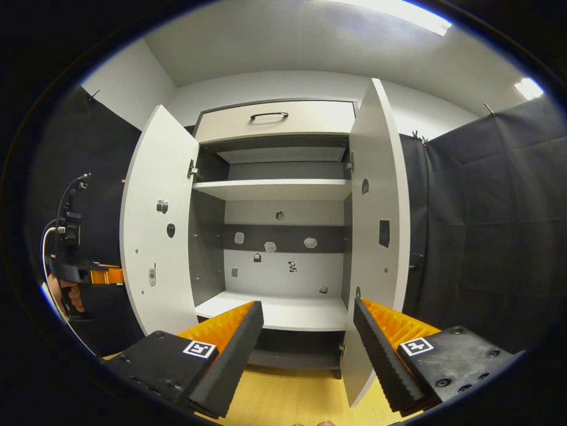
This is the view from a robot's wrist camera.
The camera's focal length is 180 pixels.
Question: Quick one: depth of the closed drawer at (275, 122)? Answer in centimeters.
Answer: Roughly 42.6cm.

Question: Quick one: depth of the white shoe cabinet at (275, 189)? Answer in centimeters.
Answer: Roughly 49.7cm.

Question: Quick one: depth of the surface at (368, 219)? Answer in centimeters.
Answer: Roughly 29.6cm.

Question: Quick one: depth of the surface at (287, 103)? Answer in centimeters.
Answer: Roughly 42.6cm.

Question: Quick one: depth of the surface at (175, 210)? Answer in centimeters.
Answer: Roughly 40.7cm.

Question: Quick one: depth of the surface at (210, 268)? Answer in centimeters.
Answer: Roughly 58.9cm.

